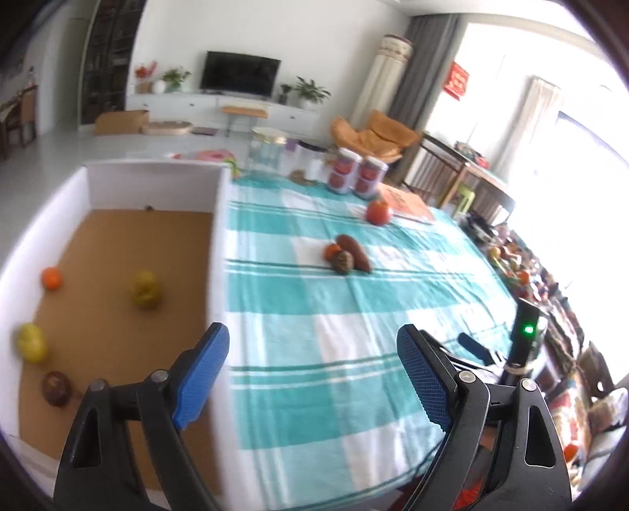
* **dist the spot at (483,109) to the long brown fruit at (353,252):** 126.3 in
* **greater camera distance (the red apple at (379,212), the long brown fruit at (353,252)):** The red apple
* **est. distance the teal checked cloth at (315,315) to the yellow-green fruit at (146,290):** 9.0 in
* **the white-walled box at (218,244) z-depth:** 9.6 in
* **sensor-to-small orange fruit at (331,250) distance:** 16.6 in
